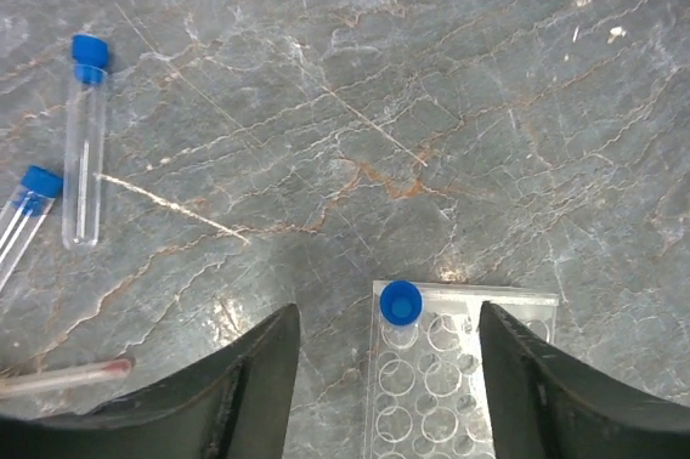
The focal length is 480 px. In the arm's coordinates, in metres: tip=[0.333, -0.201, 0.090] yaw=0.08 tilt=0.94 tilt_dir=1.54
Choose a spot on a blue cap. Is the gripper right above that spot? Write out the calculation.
Blue cap: pixel (39, 180)
Spot straight below the gripper: (368, 306)
Error right in the picture ≈ -0.134 m
Error up in the picture ≈ 0.053 m
Picture right, in the arm's axes = (cos(yaw), sin(yaw)) = (cos(0.08), sin(0.08)) = (0.997, 0.080)
Picture up, in the arm's axes = (-sin(yaw), cos(yaw)) = (-0.080, 0.997)
Move = error right × picture right + error up × picture up = -0.134 × (0.997, 0.080) + 0.053 × (-0.080, 0.997) = (-0.138, 0.042) m
Target = tip + move = (0.333, -0.201) + (-0.138, 0.042) = (0.195, -0.159) m
Length of the move = √((-0.138)² + 0.042²) = 0.144 m
Lined up (within 0.02 m)? 0.144 ≥ 0.02, so no
